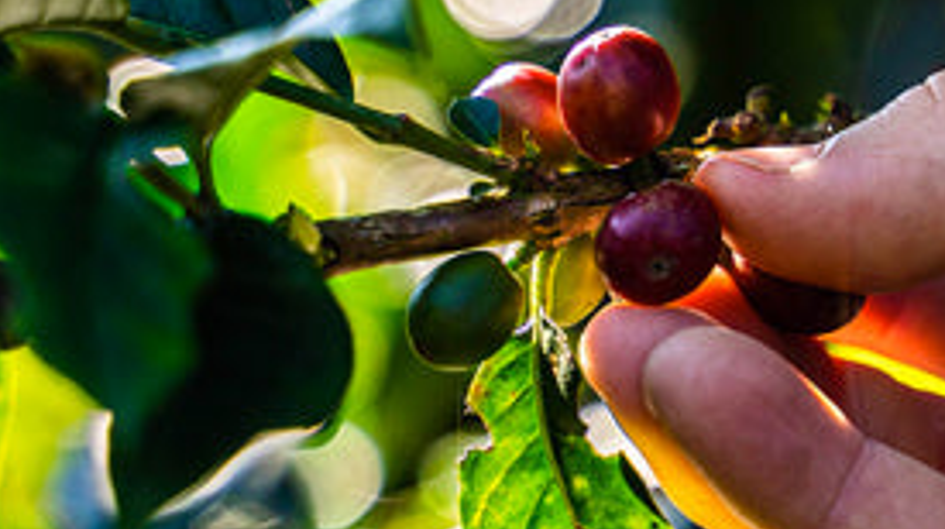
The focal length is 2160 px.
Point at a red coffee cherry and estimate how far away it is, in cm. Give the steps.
Pixel: (792, 300)
Opposite edges: (730, 276), (850, 317)
Size in pixels = √((850 − 730)² + (317 − 276)²) = 127 px
Actual size ≈ 1.4 cm
Distance = focal length × actual size ÷ size in pixels = 2160 × 1.4 ÷ 127 = 23.8 cm
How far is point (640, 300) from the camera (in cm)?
22.7
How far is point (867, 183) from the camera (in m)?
0.228
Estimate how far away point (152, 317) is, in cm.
15.6
